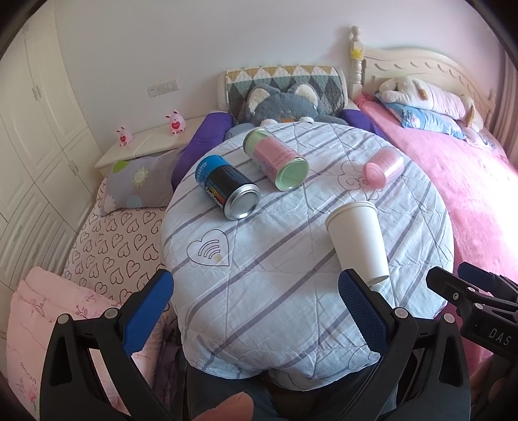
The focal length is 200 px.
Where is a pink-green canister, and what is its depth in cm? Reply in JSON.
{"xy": [278, 159], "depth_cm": 31.3}
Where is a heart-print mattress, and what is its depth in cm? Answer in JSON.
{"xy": [113, 246], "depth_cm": 87.2}
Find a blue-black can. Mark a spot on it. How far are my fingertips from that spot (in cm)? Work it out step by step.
Where the fingertips would meet: pixel (254, 265), depth: about 13.1 cm
Blue-black can: pixel (228, 191), depth: about 27.9 cm
Ahead = object depth - fingertip depth = 27.9 - 13.1 = 14.8 cm
Right of the fingertips: about -3.6 cm
Down from the fingertips: about -6.6 cm
Distance = sqrt(ahead^2 + right^2 + down^2) = sqrt(14.8^2 + (-3.6)^2 + (-6.6)^2) = 16.6 cm
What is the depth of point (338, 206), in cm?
30.7
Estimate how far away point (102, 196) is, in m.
1.108
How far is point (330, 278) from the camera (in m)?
0.232
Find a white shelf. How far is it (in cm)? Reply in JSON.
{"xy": [146, 146], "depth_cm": 117.5}
